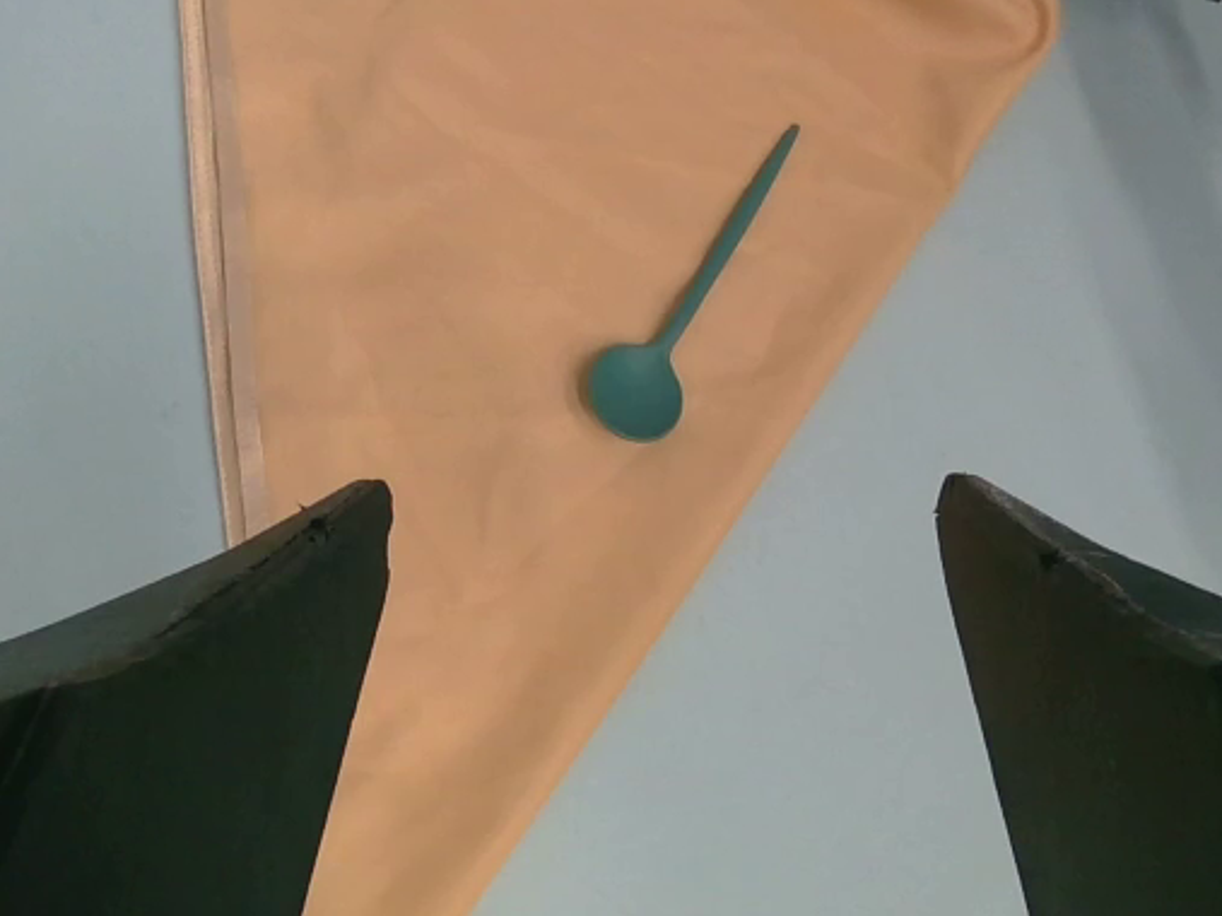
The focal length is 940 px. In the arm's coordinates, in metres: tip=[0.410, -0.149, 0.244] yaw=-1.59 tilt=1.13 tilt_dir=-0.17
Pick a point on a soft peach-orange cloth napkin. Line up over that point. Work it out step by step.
Soft peach-orange cloth napkin: at (490, 97)
Spot straight below the gripper: (483, 563)
Gap right in the picture ≈ -0.006 m
Gap up in the picture ≈ 0.193 m
Picture right, in the arm's axes = (cos(yaw), sin(yaw)) = (cos(-1.59), sin(-1.59)) = (-0.019, -1.000)
Picture up, in the arm's axes = (-sin(yaw), cos(yaw)) = (1.000, -0.019)
Move = gap right × picture right + gap up × picture up = -0.006 × (-0.019, -1.000) + 0.193 × (1.000, -0.019) = (0.193, 0.002) m
Target = tip + move = (0.410, -0.149) + (0.193, 0.002) = (0.603, -0.147) m
Distance to move = √(0.193² + 0.002²) = 0.193 m
Lined up already (within 0.02 m)? 0.193 ≥ 0.02, so no
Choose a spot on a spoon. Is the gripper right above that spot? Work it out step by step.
Spoon: at (635, 386)
Spot straight below the gripper: (483, 563)
Gap right in the picture ≈ 0.058 m
Gap up in the picture ≈ 0.072 m
Picture right, in the arm's axes = (cos(yaw), sin(yaw)) = (cos(-1.59), sin(-1.59)) = (-0.019, -1.000)
Picture up, in the arm's axes = (-sin(yaw), cos(yaw)) = (1.000, -0.019)
Move = gap right × picture right + gap up × picture up = 0.058 × (-0.019, -1.000) + 0.072 × (1.000, -0.019) = (0.071, -0.059) m
Target = tip + move = (0.410, -0.149) + (0.071, -0.059) = (0.481, -0.208) m
Distance to move = √(0.071² + (-0.059)²) = 0.092 m
Lined up (within 0.02 m)? 0.092 ≥ 0.02, so no
